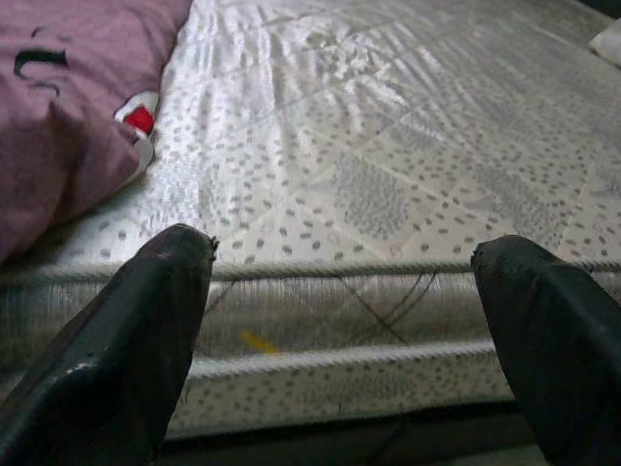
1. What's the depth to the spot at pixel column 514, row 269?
Approximately 82 mm
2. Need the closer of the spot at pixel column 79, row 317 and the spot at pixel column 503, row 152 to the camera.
The spot at pixel column 79, row 317
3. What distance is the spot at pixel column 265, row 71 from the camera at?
Approximately 501 mm
